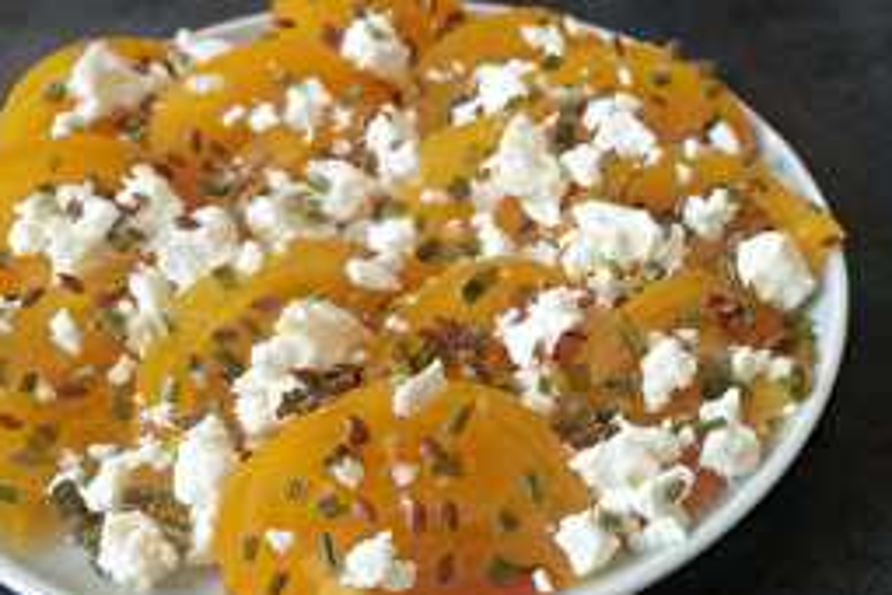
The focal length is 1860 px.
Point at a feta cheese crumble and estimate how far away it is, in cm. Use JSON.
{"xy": [638, 484], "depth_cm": 39.2}
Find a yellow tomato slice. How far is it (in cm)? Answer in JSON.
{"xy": [411, 491], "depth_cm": 37.7}
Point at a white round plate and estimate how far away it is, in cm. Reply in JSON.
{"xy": [201, 593], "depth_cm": 37.8}
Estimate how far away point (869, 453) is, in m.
0.457
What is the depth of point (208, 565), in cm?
38.1
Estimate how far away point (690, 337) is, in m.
0.424
